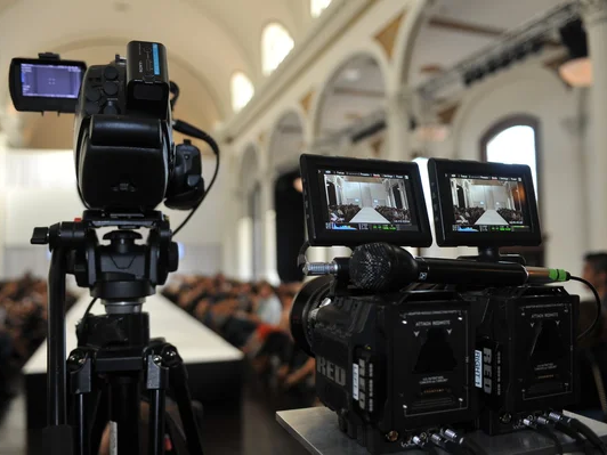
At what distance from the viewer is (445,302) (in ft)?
3.65

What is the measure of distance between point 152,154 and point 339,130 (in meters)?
12.8

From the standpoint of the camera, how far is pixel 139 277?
134cm

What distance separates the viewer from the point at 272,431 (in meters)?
3.82

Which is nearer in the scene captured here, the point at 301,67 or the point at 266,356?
the point at 266,356

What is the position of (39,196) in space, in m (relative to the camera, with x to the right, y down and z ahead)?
(-7.34, -0.86, 15.56)

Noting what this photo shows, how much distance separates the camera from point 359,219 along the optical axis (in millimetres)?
1320

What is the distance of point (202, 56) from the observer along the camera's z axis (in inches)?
364

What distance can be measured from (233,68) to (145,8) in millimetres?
10038

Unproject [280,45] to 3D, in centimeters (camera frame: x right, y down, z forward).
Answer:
(-49, -382, 1181)

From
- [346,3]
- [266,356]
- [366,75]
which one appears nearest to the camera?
[266,356]

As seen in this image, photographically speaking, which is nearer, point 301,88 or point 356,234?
point 356,234

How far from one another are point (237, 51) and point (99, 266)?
10921 mm

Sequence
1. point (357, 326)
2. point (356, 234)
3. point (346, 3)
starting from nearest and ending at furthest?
point (357, 326) → point (356, 234) → point (346, 3)

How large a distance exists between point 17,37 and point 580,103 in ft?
29.1

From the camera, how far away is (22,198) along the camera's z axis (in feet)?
52.5

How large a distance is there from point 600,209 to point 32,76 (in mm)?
5135

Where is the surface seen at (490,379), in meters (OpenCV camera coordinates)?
(0.39, 0.32, 1.20)

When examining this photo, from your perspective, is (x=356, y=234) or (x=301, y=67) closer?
(x=356, y=234)

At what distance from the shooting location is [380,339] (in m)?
1.06

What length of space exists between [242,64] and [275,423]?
9.99 meters

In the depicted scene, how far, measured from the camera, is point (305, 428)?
4.31ft

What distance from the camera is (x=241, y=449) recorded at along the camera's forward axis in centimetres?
337
